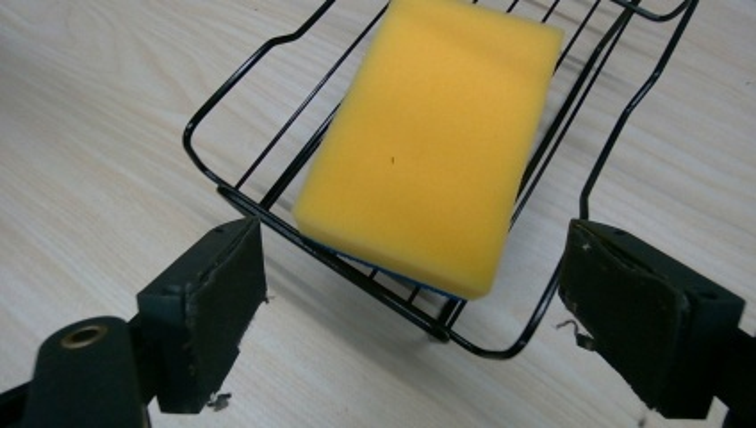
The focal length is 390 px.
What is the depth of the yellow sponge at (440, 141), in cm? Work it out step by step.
Real size: about 7.1 cm
Opposite edges: (339, 111), (523, 167)
Size in pixels = sqrt((523 - 339)^2 + (167 - 111)^2) = 192 px
Distance = focal length * real size / size in pixels = 390 * 7.1 / 192 = 14.4 cm
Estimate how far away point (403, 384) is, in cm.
17.2
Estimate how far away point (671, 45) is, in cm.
22.5
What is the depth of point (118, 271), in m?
0.191
